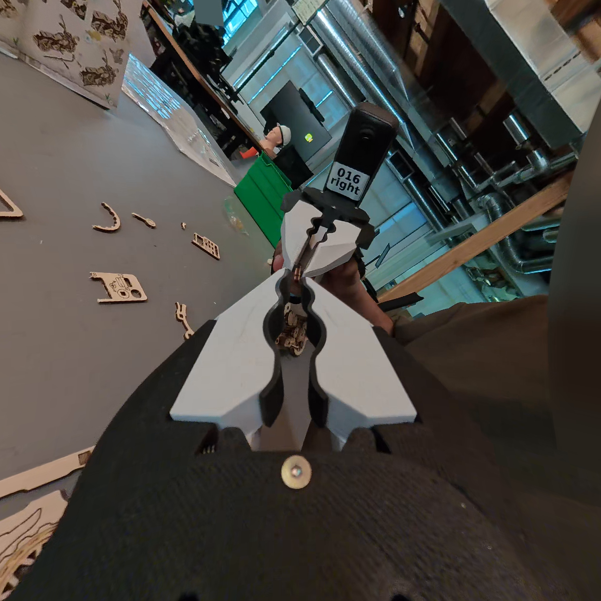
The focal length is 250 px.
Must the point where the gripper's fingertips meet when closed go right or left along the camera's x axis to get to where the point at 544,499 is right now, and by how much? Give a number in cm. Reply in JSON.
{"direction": "right", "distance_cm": 14.5}

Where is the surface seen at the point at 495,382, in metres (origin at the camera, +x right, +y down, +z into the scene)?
(0.174, 0.073, 0.225)

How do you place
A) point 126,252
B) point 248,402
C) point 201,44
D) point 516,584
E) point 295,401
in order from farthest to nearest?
point 201,44 → point 295,401 → point 126,252 → point 248,402 → point 516,584

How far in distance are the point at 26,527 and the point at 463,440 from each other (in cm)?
13.6

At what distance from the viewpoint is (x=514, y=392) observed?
8.24 inches

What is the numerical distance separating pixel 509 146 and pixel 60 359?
4.565 meters

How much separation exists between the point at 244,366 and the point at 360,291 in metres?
0.282

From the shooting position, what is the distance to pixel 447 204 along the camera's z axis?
4.769m

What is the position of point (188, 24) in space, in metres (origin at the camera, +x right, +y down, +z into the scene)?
(-0.843, -2.078, 1.899)

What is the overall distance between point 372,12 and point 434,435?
6027mm

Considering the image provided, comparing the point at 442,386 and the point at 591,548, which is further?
the point at 591,548

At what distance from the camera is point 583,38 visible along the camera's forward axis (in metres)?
2.106

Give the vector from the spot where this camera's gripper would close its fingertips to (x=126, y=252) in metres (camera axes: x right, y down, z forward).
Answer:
(-0.133, -0.022, 0.039)

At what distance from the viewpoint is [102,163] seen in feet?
0.763

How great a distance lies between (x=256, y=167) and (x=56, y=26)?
0.322m

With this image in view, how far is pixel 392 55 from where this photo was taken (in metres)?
3.812

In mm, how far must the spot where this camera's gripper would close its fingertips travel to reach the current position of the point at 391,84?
5414

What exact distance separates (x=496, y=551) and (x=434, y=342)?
30.4 cm

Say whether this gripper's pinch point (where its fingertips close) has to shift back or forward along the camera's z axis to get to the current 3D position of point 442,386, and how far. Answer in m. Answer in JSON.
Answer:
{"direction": "back", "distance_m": 0.080}

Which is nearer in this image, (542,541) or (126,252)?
(542,541)

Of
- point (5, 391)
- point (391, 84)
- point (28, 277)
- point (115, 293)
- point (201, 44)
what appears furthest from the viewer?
point (391, 84)

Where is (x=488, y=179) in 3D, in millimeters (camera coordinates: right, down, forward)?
(2504, -1611, 3358)

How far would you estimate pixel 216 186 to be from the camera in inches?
18.72

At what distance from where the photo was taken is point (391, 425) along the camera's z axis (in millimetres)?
63

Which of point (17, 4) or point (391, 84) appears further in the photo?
point (391, 84)

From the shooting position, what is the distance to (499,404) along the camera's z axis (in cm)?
20.7

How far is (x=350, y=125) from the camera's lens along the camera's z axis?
0.223 metres
